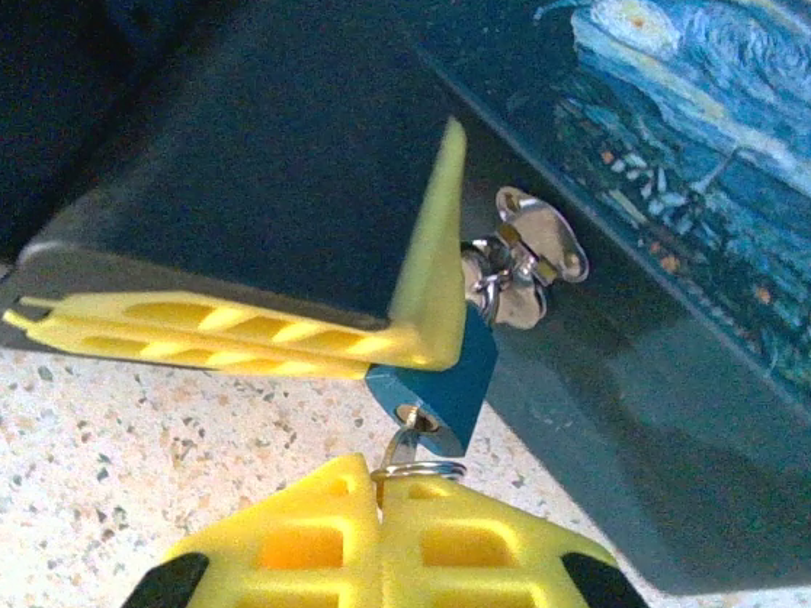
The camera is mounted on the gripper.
Suppose a robot labels objects in order along a horizontal pass, and the key at pixel (406, 442) gets a later label than the clasp at pixel (532, 250). Did it start at the left or right?
right
Is it accurate to tell a viewer of this photo that the clasp at pixel (532, 250) sits on the right side of the key at pixel (406, 442)?
yes
